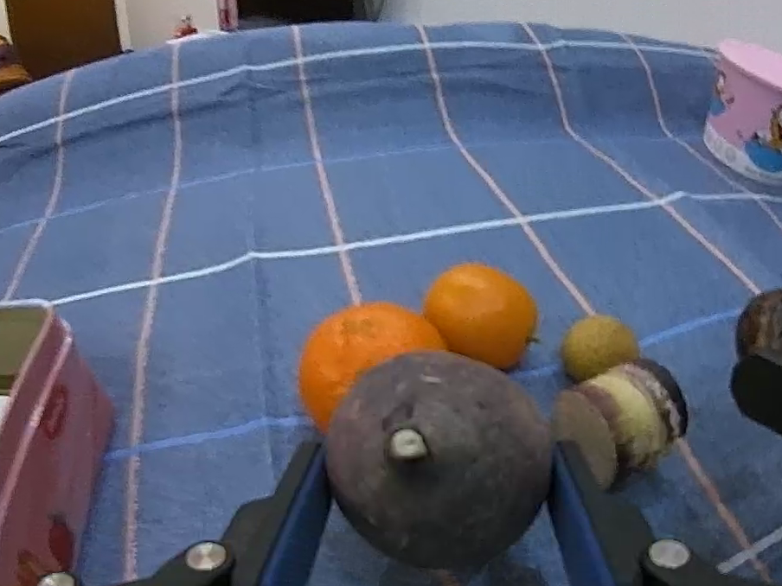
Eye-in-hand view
Operator: Suppose the picture is shown in a mirror. Does the small yellow fruit at (599, 343) then appear on the left?
[1] no
[2] yes
Robot: [2] yes
Operator: If something were placed exactly halfway between the dark fruit at (440, 453) and the small yellow fruit at (599, 343), would it appear to the right of the dark fruit at (440, 453)?
[1] no
[2] yes
Robot: [2] yes
Operator: In top-left-origin pixel coordinates, is the y of the small yellow fruit at (599, 343) minus the y of the dark fruit at (440, 453) positive or negative?
[1] negative
[2] positive
Robot: [1] negative
Operator: If a flash went off at the camera, which object would its light reach first, the small yellow fruit at (599, 343) or the dark fruit at (440, 453)?
[1] the small yellow fruit
[2] the dark fruit
Robot: [2] the dark fruit
